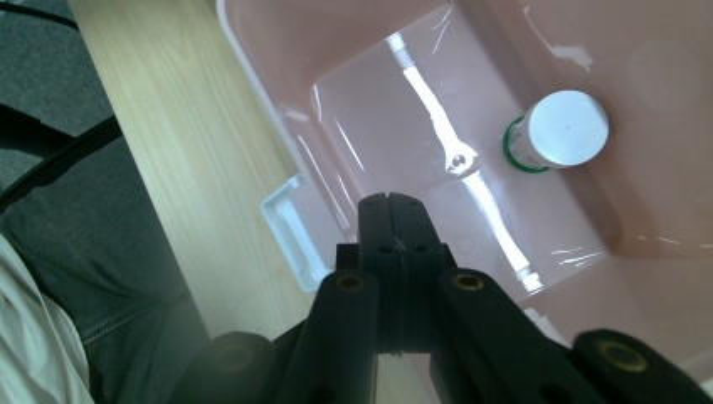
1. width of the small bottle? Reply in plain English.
The small bottle has a width of 38mm.
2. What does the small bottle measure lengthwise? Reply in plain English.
Taking its longest dimension, the small bottle measures about 62mm.
